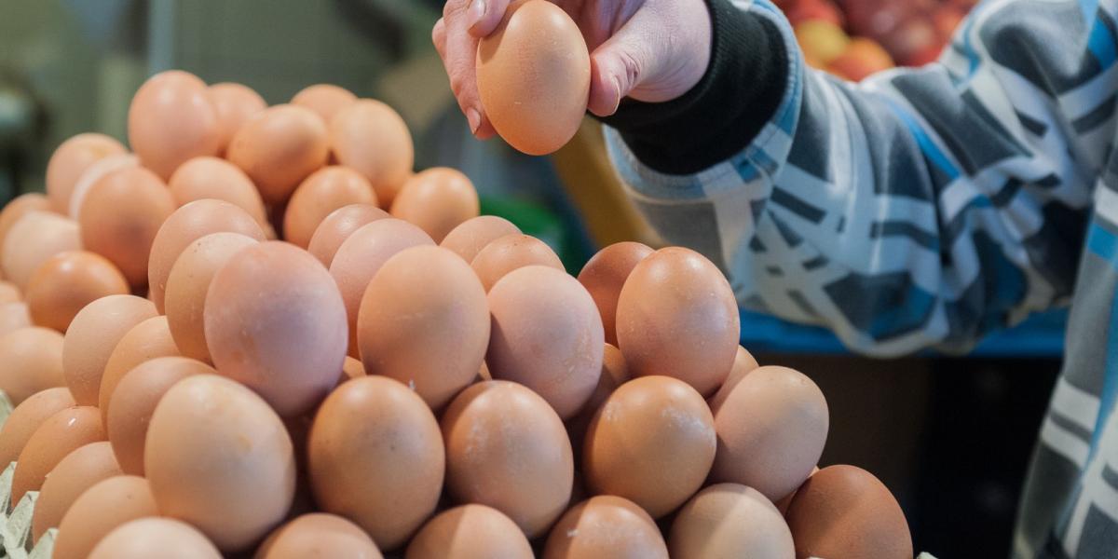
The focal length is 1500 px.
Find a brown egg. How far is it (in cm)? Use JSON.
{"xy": [220, 459], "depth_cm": 44.2}
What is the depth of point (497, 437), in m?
0.481
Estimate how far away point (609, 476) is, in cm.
50.6
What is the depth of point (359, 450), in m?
0.458
